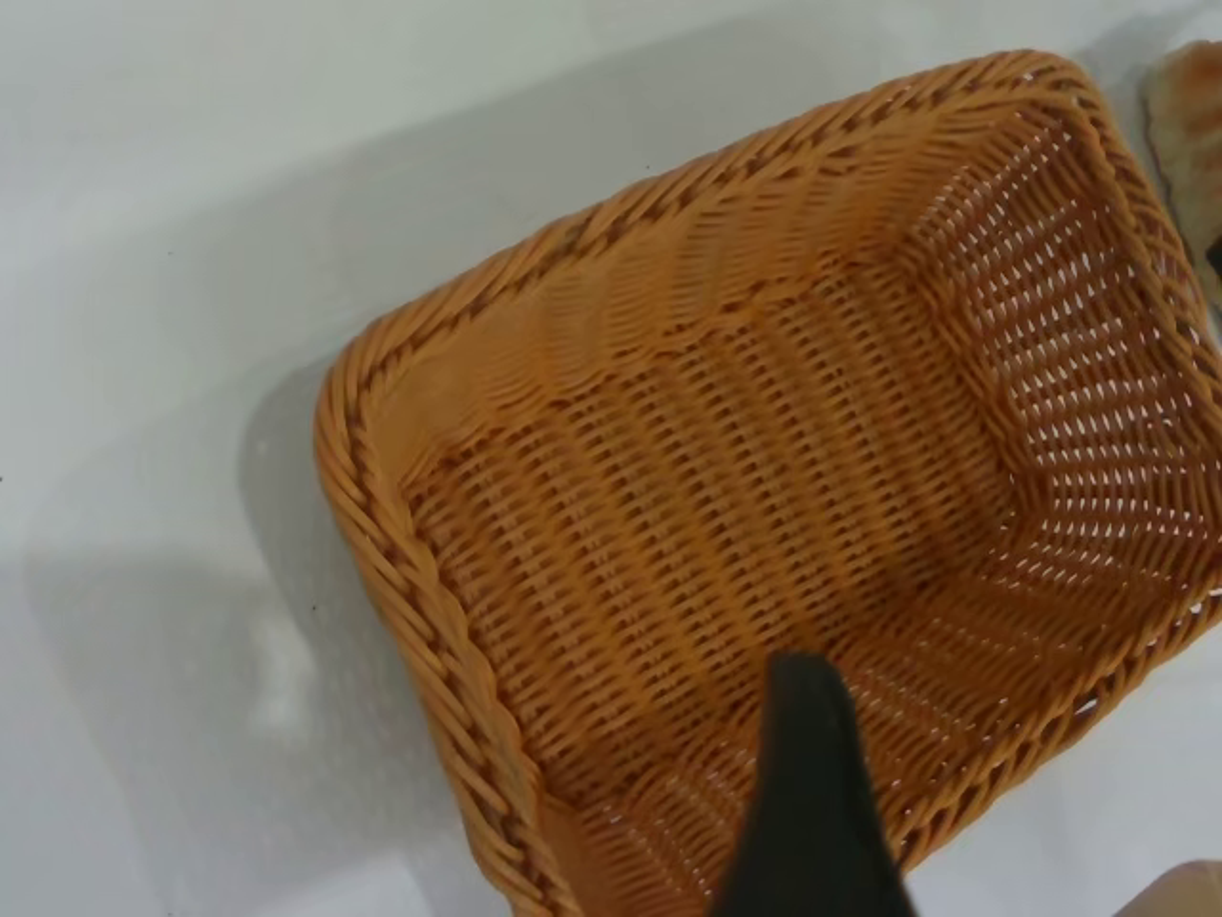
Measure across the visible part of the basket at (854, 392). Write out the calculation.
Real span: about 20.6 cm
Edge pixels: (670, 172), (947, 837)
Apparent span = sqrt((947 - 670)^2 + (837 - 172)^2) = 720 px
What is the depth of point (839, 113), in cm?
35.9
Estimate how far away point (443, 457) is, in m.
0.374
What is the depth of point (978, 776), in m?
0.349
